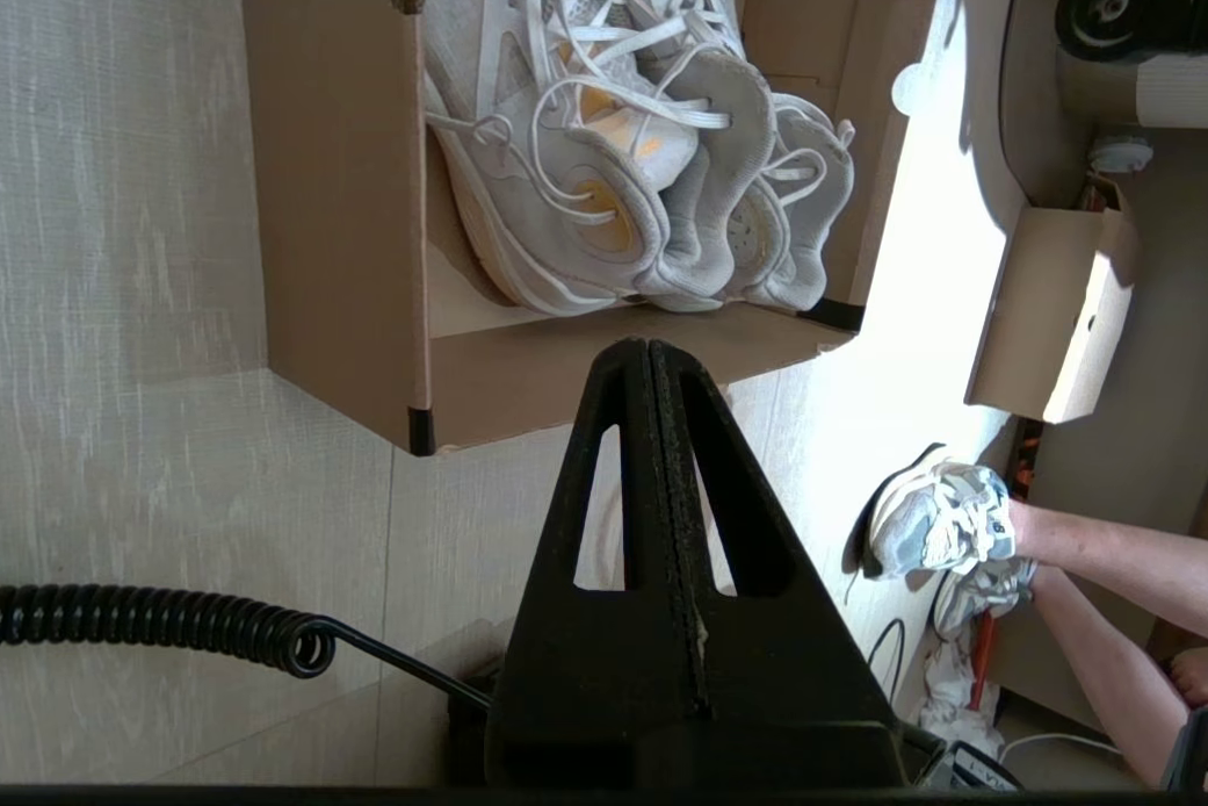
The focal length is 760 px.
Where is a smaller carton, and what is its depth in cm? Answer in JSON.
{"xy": [1057, 308], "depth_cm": 92.9}
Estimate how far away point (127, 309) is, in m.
0.26
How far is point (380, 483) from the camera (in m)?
0.35
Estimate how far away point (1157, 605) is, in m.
0.90
